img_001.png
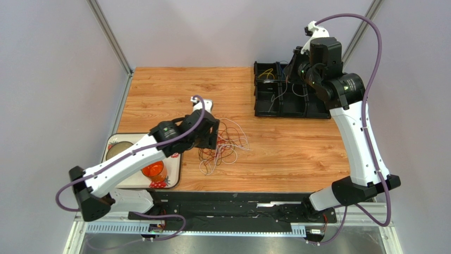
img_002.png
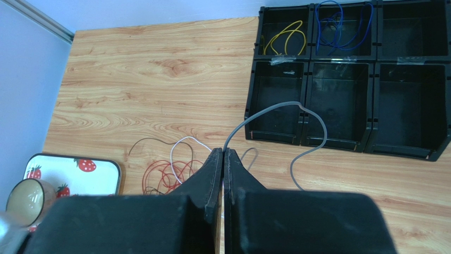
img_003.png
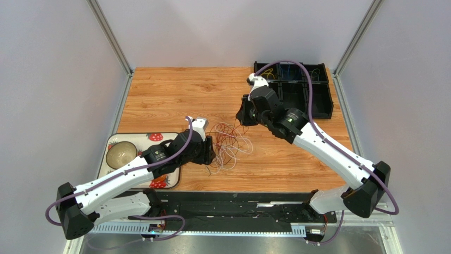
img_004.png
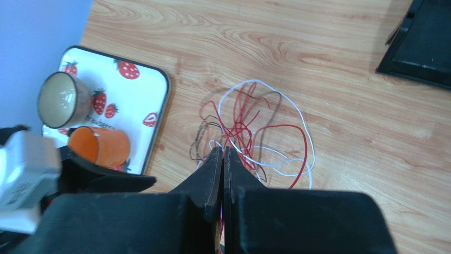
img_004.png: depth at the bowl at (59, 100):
546 mm.
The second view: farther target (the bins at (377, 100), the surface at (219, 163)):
The bins at (377, 100).
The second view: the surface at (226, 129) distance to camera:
575 mm.
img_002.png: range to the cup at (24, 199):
644 mm.
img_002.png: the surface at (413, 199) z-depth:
438 mm.
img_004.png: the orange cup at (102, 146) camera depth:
428 mm.
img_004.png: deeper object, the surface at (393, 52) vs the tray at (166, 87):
The tray at (166, 87).
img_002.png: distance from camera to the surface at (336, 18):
549 mm.
